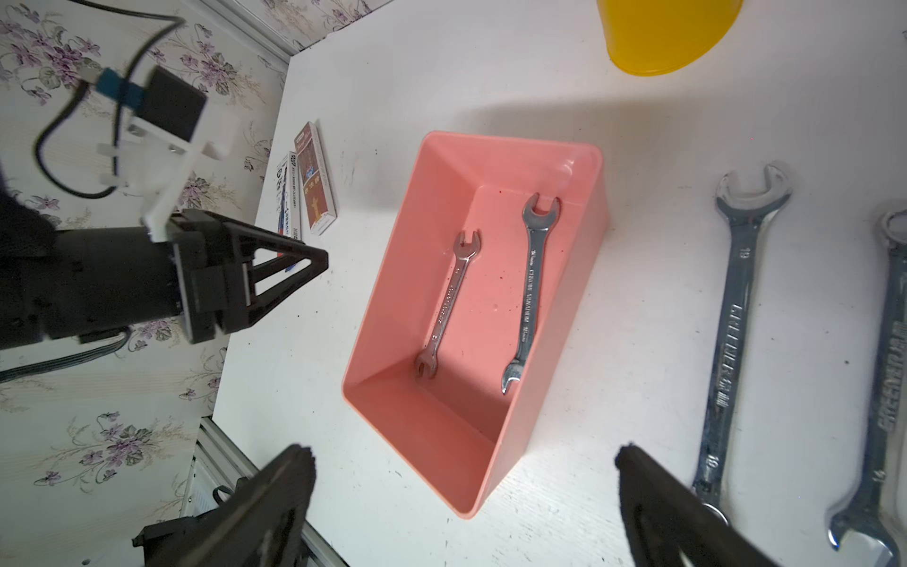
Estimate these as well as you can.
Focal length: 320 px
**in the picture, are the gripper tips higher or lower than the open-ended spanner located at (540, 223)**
lower

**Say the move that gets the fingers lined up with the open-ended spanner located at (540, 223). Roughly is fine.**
right by 76 millimeters and up by 4 millimeters

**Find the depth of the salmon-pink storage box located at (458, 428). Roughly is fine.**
about 292 millimeters

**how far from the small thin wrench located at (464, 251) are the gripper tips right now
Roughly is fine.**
about 249 millimeters

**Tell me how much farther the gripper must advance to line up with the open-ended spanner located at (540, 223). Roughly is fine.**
about 217 millimeters

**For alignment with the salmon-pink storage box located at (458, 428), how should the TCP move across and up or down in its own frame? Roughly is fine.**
right by 3 millimeters and down by 155 millimeters

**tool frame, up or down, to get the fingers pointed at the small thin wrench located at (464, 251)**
down

